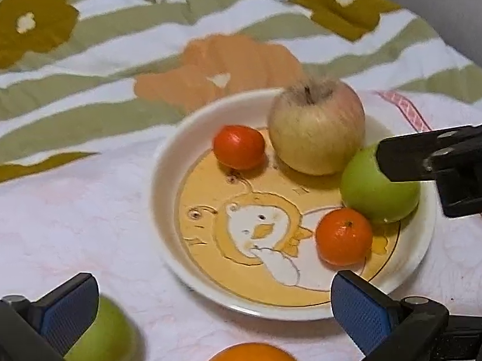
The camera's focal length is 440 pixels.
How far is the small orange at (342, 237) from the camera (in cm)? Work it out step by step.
Physical size ≈ 3.6 cm
Edge pixels: (314, 237), (372, 237)
Size in the image = 372 - 314 = 58 px
Distance = focal length * physical size / size in the image = 440 * 3.6 / 58 = 27.3 cm
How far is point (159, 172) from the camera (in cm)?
30.3
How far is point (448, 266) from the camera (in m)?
0.267
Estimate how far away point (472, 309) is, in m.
0.244
